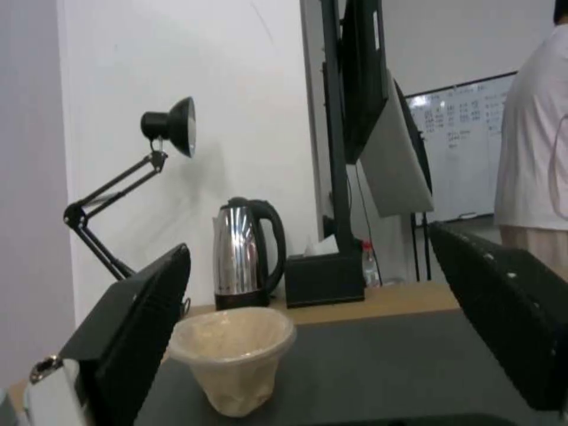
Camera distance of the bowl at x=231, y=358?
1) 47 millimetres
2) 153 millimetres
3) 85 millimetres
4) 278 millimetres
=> 4)
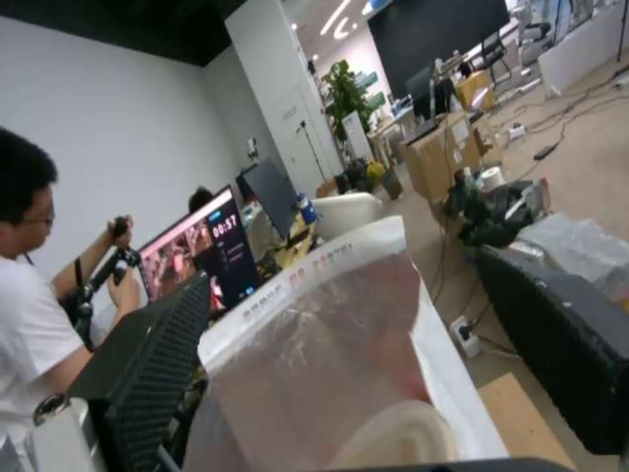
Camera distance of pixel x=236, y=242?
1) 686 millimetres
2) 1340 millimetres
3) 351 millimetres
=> 2)
